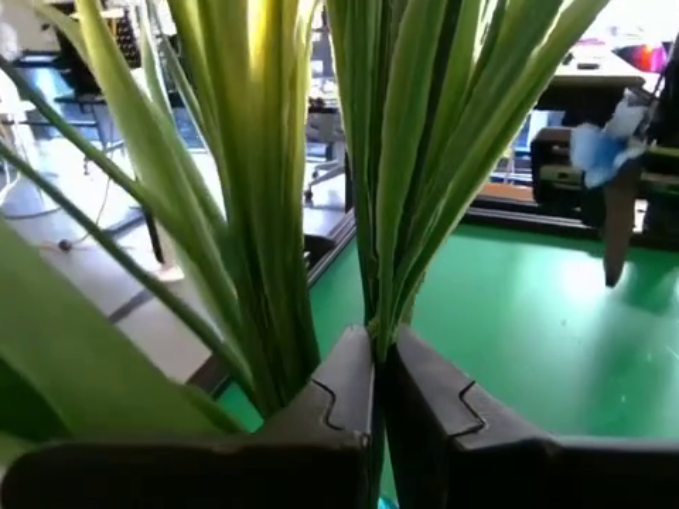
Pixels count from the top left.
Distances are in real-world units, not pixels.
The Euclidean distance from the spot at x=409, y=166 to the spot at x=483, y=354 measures 34 centimeters.
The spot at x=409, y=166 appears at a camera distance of 9 centimeters.
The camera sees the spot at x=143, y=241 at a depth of 282 centimeters.
